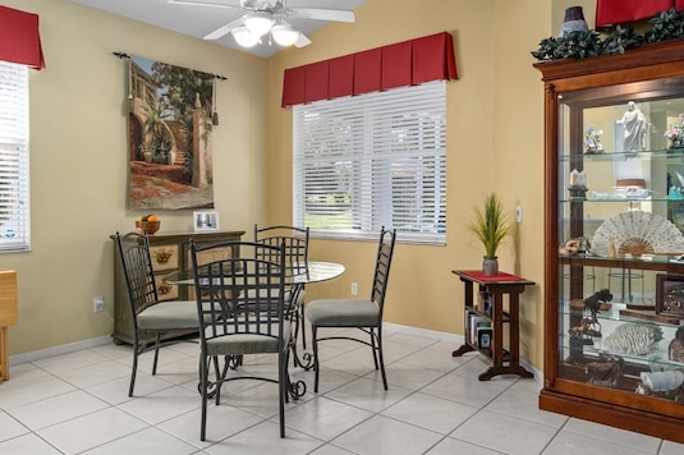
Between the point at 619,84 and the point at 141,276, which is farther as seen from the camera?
the point at 141,276

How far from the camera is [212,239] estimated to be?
4.56m

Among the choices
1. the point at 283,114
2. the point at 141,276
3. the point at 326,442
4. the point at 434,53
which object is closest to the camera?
the point at 326,442

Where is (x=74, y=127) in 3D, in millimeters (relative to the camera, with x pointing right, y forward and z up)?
(-2198, 3973, 828)

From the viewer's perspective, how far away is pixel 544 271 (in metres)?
3.00

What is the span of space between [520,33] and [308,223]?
9.39ft

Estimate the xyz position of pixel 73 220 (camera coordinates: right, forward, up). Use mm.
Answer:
(-2213, 4000, 60)

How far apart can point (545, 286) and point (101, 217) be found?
140 inches

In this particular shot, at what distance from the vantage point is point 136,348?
3116 millimetres

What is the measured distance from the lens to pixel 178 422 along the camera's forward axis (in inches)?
107

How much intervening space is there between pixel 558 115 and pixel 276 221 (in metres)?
3.48

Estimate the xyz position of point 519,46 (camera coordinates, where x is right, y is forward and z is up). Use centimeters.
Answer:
(128, 342, 130)

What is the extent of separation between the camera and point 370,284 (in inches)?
188

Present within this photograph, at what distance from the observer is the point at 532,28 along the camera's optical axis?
324cm

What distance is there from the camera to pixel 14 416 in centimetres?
281

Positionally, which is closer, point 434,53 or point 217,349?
point 217,349

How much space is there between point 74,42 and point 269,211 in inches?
99.1

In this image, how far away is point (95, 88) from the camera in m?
4.09

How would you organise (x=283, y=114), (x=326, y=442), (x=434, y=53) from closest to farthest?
(x=326, y=442) → (x=434, y=53) → (x=283, y=114)

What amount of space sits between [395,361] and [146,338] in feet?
6.86

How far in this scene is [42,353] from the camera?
3.84 m

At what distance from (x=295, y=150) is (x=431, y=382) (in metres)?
3.03

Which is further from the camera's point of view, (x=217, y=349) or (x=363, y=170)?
(x=363, y=170)
